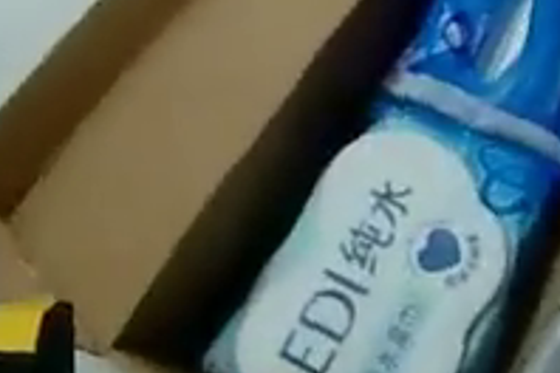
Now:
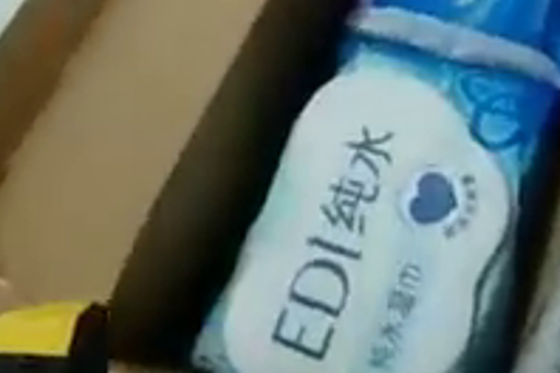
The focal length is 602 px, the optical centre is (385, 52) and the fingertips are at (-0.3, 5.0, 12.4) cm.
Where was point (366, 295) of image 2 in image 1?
[369, 327]
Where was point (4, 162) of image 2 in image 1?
[43, 161]
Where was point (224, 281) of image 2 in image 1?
[242, 299]
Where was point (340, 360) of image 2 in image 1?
out of view
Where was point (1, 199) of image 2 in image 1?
[37, 194]
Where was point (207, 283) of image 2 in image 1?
[226, 299]
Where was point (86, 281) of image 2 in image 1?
[115, 281]
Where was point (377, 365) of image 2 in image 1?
out of view
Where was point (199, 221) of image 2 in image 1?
[227, 243]
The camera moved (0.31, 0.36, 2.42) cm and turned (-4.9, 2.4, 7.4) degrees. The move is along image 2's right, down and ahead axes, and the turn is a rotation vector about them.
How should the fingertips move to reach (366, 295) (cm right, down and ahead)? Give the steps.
In image 1: (369, 327)
Lens distortion: too large to triangulate
Depth by eye ≈ 16.5 cm
Right of the camera ≈ -0.5 cm
Down from the camera ≈ 7.1 cm
Offset = (right, down, depth) − fingertips = (-0.5, 7.1, 16.5) − (-0.3, 5.0, 12.4) = (-0.2, 2.1, 4.1) cm
Would the fingertips close on that exact spot? no
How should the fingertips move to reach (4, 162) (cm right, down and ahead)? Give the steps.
In image 1: (43, 161)
Lens distortion: too large to triangulate
Depth by eye ≈ 24.8 cm
Right of the camera ≈ -18.7 cm
Down from the camera ≈ 5.4 cm
Offset = (right, down, depth) − fingertips = (-18.7, 5.4, 24.8) − (-0.3, 5.0, 12.4) = (-18.4, 0.4, 12.4) cm
Would the fingertips close on that exact spot? no
